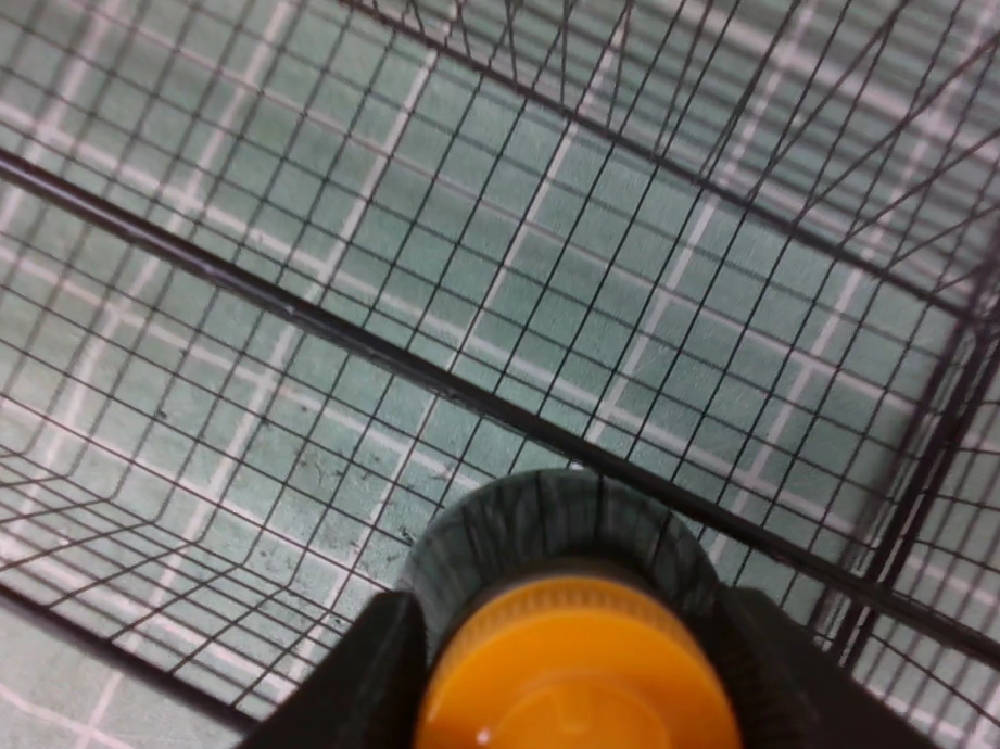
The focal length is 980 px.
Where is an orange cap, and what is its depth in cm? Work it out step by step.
Pixel: (577, 690)
Opposite edges: (431, 678), (717, 678)
Apparent span = 717 - 431 = 286 px
Physical span ≈ 2.6 cm
Distance = focal length * physical span / apparent span = 980 * 2.6 / 286 = 8.9 cm
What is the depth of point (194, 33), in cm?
28.9
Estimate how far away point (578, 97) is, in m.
0.291
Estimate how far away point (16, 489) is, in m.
0.295
